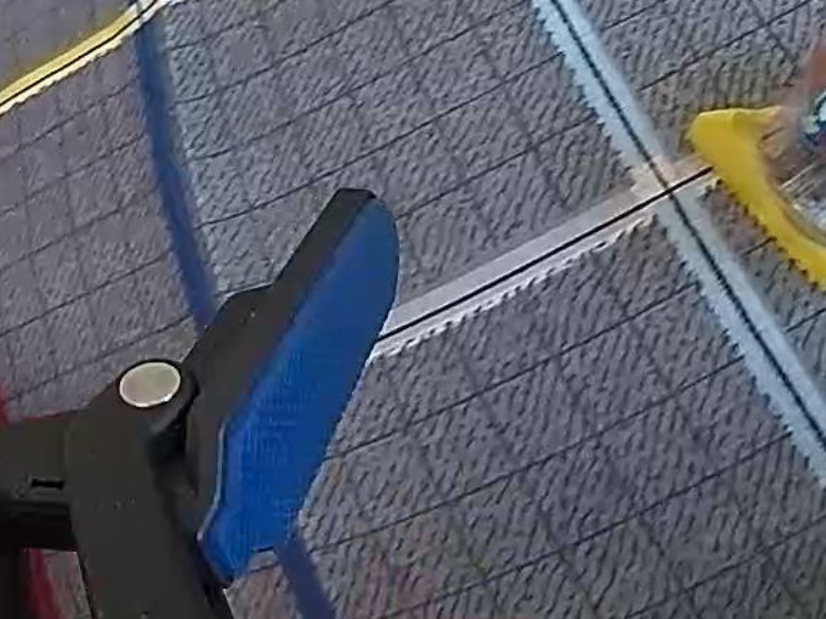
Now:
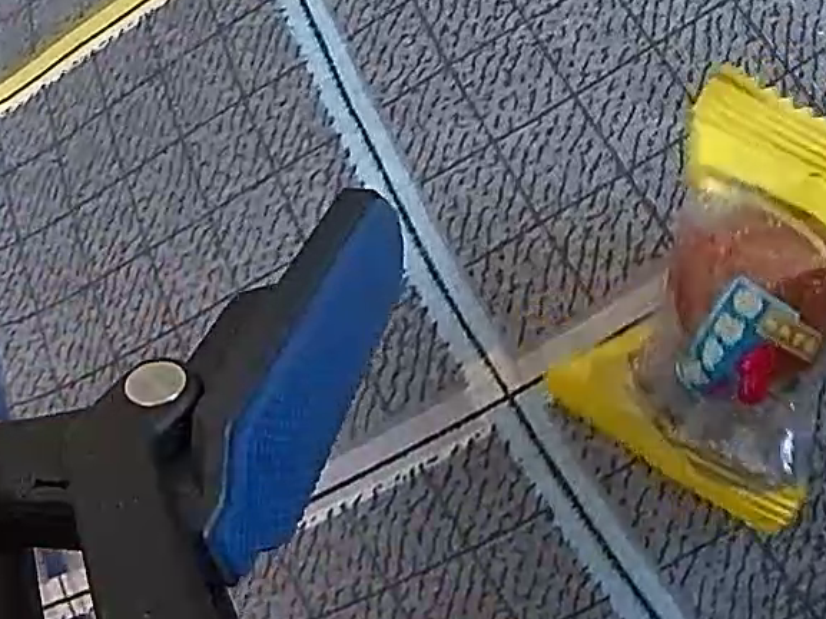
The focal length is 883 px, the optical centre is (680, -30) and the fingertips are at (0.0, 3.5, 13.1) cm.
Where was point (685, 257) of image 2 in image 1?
[822, 54]
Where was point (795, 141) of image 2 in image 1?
out of view
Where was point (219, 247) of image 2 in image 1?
[419, 85]
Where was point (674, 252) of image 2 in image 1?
[806, 72]
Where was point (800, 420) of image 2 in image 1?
out of view
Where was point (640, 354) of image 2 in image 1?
[773, 137]
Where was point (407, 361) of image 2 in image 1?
[584, 166]
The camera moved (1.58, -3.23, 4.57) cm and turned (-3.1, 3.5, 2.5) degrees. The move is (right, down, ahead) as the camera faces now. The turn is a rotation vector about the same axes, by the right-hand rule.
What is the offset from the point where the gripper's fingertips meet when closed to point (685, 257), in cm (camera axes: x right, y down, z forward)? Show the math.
Same point in image 1: (822, 54)
Lens distortion: small
Without the rotation = (822, 54) rotated by (3.1, -3.5, -2.5) degrees = (769, 0)
Disparity in y = 0 - 257 = -257 px
Pixels from centre = 0 - (-30) = 30 px
Depth = (focal length × move down - pixels from centre × move ahead) / disparity = (883 × (-3.23) - 30 × 4.57) / (-257) = (-2852.09 - 137.1) / (-257) = -2989.19 / (-257) = 11.6 cm
Right of the camera = (x - centre x) × depth / focal length = (685 - 680) × 11.6 / 883 = 0.1 cm
Down from the camera = (y - centre y) × depth / focal length = (257 - (-30)) × 11.6 / 883 = 3.8 cm
Offset = (right, down, depth) - fingertips = (0.1, 3.8, 11.6) - (0.0, 3.5, 13.1) = (0.1, 0.3, -1.5) cm
Would closing now pinch that exact spot? yes
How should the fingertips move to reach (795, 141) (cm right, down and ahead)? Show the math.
Same point in image 1: out of view, so can't triangulate
Depth ≈ 12.4 cm
Right of the camera = (x - centre x) × depth / focal length = (795 - 680) × 12.4 / 883 = 1.6 cm
Down from the camera = (y - centre y) × depth / focal length = (141 - (-30)) × 12.4 / 883 = 2.4 cm
Offset = (right, down, depth) - fingertips = (1.6, 2.4, 12.4) - (0.0, 3.5, 13.1) = (1.6, -1.1, -0.7) cm
Would closing now pinch that exact spot? maybe
